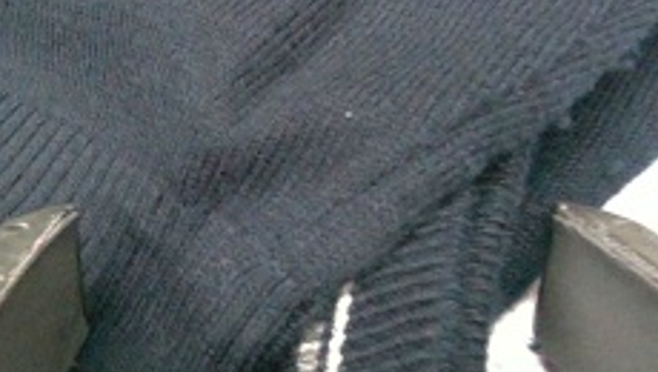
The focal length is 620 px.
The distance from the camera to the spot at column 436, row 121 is 11 centimeters.
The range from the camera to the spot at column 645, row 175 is 12 centimeters.
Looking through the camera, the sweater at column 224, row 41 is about 13 centimeters away.
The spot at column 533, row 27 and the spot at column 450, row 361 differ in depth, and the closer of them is the spot at column 450, row 361.
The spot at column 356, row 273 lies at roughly 10 centimeters from the camera.
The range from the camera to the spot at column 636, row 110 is 12 centimeters.
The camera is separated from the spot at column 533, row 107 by 11 centimeters.
